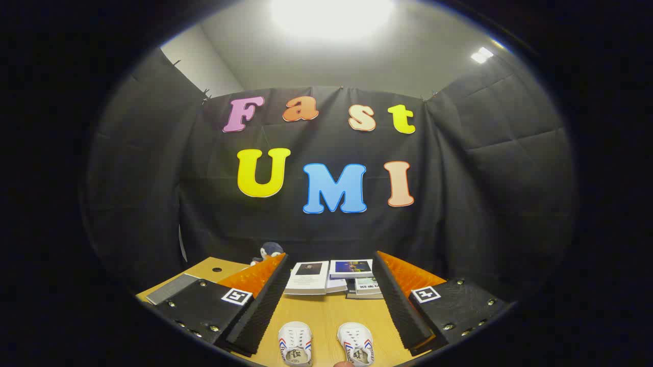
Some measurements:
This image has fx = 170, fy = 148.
### Where along the depth axis is the spot at pixel (x=376, y=297), counting from the camera?
Close to 0.489 meters.

### What is the depth value of the spot at pixel (x=372, y=203)?
Its depth is about 0.950 meters.

### Measure the straight-line distance from the spot at pixel (x=310, y=80) to the spot at pixel (x=434, y=240).
roughly 2.590 meters

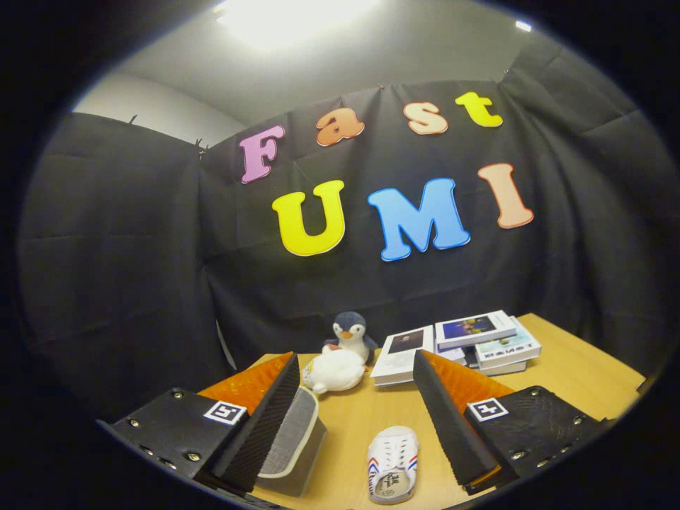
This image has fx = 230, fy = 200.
### Where along the depth axis is the penguin plush at (x=350, y=331), counting from the camera?
Close to 0.676 meters.

### What is the depth value of the spot at pixel (x=271, y=278)?
Its depth is about 1.051 meters.

### Measure the straight-line distance from the white plush toy at (x=334, y=369) to the penguin plush at (x=350, y=331).
roughly 0.154 meters

